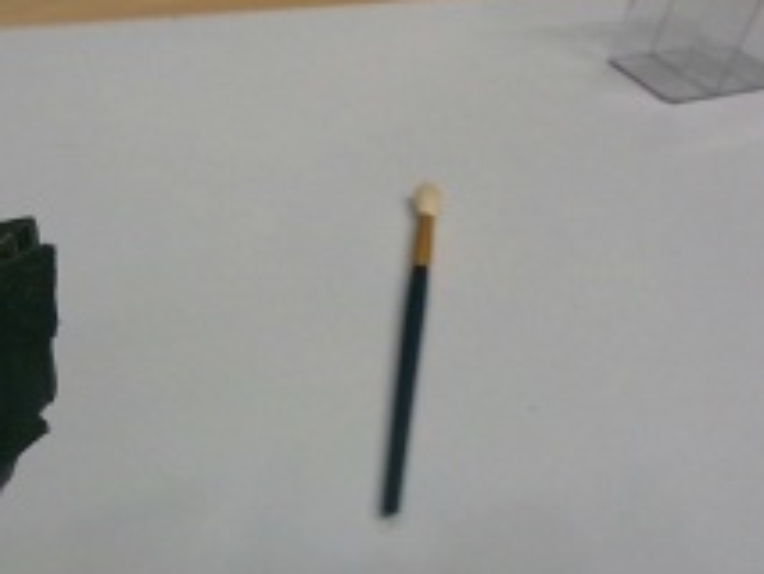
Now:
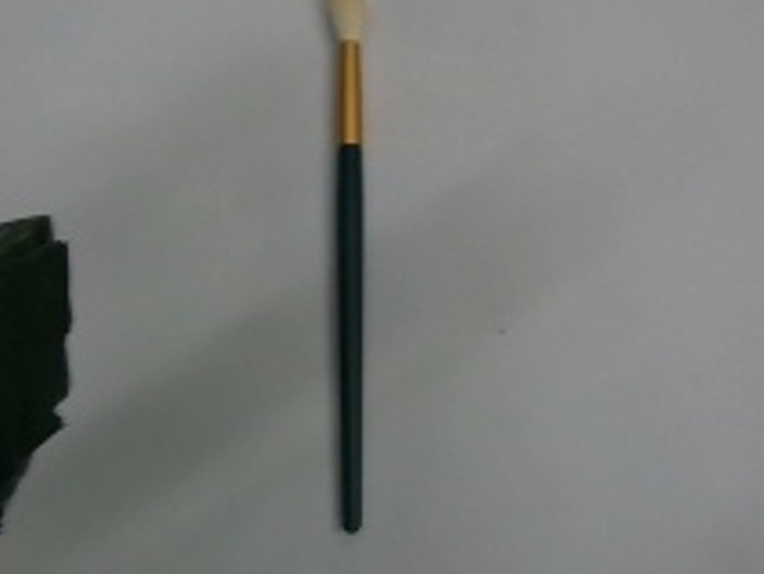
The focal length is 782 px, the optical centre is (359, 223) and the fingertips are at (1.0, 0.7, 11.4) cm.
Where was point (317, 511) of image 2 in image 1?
[358, 505]
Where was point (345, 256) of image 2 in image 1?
[409, 334]
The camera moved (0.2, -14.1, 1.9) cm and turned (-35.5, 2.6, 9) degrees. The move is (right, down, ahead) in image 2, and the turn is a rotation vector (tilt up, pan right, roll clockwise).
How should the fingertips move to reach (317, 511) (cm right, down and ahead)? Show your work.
Match in image 1: (358, 505)
Lens distortion: small
Corrected for the turn = (358, 505) rotated by (35.5, -2.6, -9) degrees = (326, 5)
Disparity in y = 5 − 511 = -506 px
Pixels from centre = 5 − 223 = -218 px
Depth = (focal length × move down − pixels from centre × move ahead) ÷ disparity = (782 × (-14.1) − (-218) × 1.9) ÷ (-506) = (-11026.2 − (-414.2)) ÷ (-506) = -10612 ÷ (-506) = 21.0 cm
Right of the camera = (x − centre x) × depth ÷ focal length = (317 − 359) × 21.0 ÷ 782 = -1.1 cm
Down from the camera = (y − centre y) × depth ÷ focal length = (511 − 223) × 21.0 ÷ 782 = 7.7 cm
From the fingertips = (right, down, depth) − fingertips = (-1.1, 7.7, 21.0) − (1.0, 0.7, 11.4) = (-2.1, 7.0, 9.6) cm
Between the fingers? no
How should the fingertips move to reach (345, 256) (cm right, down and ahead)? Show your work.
Match in image 1: (409, 334)
Lens distortion: small
Corrected for the turn = (409, 334) rotated by (35.5, -2.6, -9) degrees = (353, -188)
Disparity in y = -188 − 256 = -444 px
Pixels from centre = -188 − 223 = -411 px
Depth = (focal length × move down − pixels from centre × move ahead) ÷ disparity = (782 × (-14.1) − (-411) × 1.9) ÷ (-444) = (-11026.2 − (-780.9)) ÷ (-444) = -10245.3 ÷ (-444) = 23.1 cm
Right of the camera = (x − centre x) × depth ÷ focal length = (345 − 359) × 23.1 ÷ 782 = -0.4 cm
Down from the camera = (y − centre y) × depth ÷ focal length = (256 − 223) × 23.1 ÷ 782 = 1.0 cm
From the fingertips = (right, down, depth) − fingertips = (-0.4, 1.0, 23.1) − (1.0, 0.7, 11.4) = (-1.4, 0.3, 11.7) cm
Between the fingers? no
